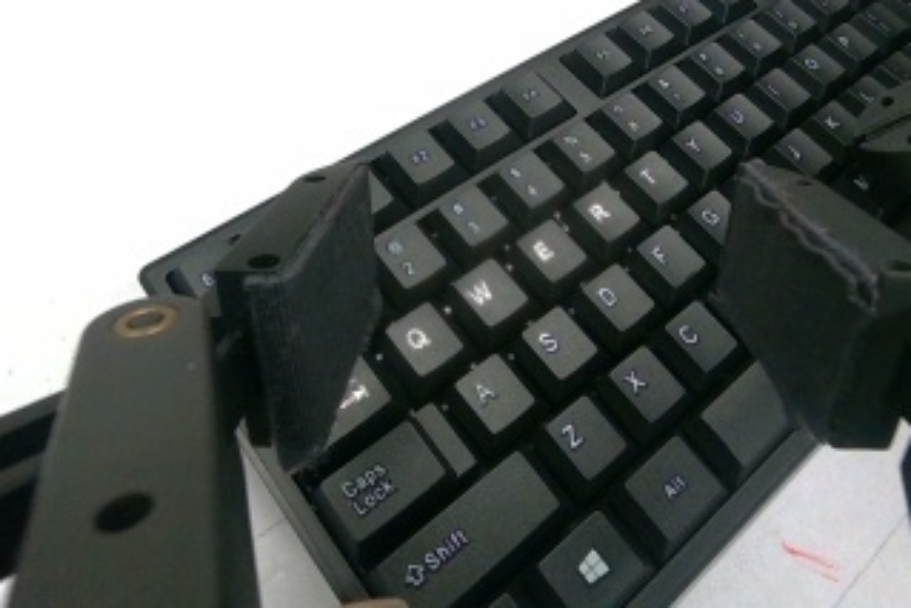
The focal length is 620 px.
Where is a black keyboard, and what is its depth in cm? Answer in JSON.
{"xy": [564, 443], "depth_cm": 12.9}
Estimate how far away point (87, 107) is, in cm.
18.1
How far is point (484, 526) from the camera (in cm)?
12.1
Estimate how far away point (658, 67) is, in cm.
19.1
